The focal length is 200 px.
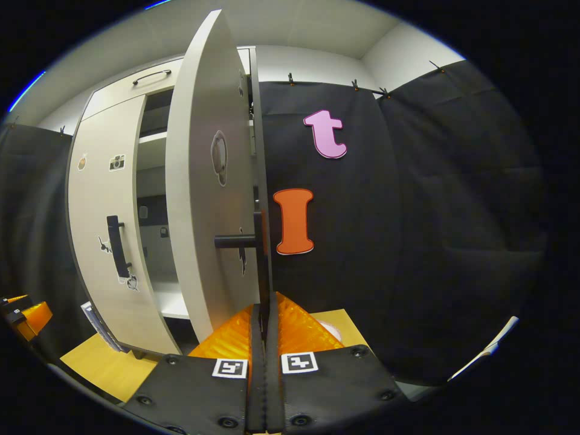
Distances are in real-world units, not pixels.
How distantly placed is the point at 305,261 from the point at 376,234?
1.166 feet

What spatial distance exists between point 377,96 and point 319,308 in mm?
1287

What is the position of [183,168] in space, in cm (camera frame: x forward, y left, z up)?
(8.7, 5.4, 3.0)

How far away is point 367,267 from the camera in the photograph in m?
0.817

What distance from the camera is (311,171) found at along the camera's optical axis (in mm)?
727

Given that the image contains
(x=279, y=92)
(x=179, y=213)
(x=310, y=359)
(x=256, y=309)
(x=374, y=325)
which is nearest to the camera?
(x=310, y=359)

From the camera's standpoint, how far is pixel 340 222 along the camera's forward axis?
2.522 feet

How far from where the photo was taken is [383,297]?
2.796 ft

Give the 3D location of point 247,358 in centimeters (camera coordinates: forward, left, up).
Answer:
(6.4, 1.6, -7.2)

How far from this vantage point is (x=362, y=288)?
82.2 cm

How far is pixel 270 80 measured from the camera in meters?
0.697

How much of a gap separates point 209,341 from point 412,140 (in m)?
1.010

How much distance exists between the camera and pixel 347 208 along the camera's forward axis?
2.537 feet

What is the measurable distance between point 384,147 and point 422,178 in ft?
0.813

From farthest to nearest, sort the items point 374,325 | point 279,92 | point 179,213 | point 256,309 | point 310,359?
1. point 374,325
2. point 279,92
3. point 256,309
4. point 179,213
5. point 310,359

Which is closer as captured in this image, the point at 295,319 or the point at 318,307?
the point at 295,319

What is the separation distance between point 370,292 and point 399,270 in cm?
18.5

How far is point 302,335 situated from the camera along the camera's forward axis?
84mm

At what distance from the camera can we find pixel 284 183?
0.706m

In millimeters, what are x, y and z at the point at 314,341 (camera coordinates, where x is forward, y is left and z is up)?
(78, -15, -70)

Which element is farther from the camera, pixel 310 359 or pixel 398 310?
pixel 398 310

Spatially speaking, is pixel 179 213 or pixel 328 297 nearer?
pixel 179 213

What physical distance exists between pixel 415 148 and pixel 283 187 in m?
0.656
